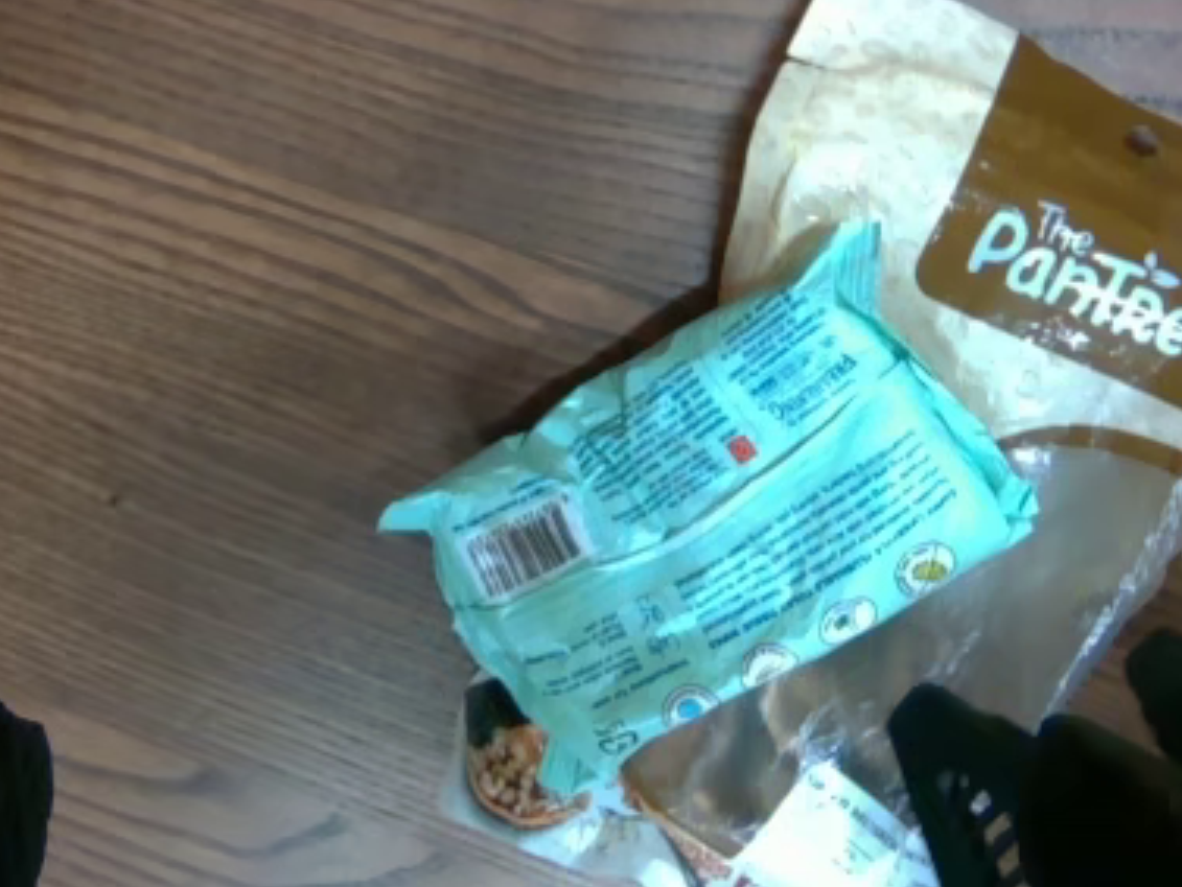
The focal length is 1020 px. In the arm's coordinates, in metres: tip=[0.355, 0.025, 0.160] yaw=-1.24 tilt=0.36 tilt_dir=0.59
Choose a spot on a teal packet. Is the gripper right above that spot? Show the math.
Teal packet: pixel (757, 487)
Where the gripper would land: (573, 486)
Gap right in the picture ≈ 0.039 m
Gap up in the picture ≈ 0.002 m
Picture right, in the arm's axes = (cos(yaw), sin(yaw)) = (cos(-1.24), sin(-1.24)) = (0.325, -0.946)
Picture up, in the arm's axes = (-sin(yaw), cos(yaw)) = (0.946, 0.325)
Move = gap right · picture right + gap up · picture up = 0.039 · (0.325, -0.946) + 0.002 · (0.946, 0.325) = (0.015, -0.036) m
Goal = tip + move = (0.355, 0.025) + (0.015, -0.036) = (0.370, -0.011) m
Length of the move = √(0.015² + (-0.036)²) = 0.039 m
Lined up (within 0.02 m)? 0.039 ≥ 0.02, so no
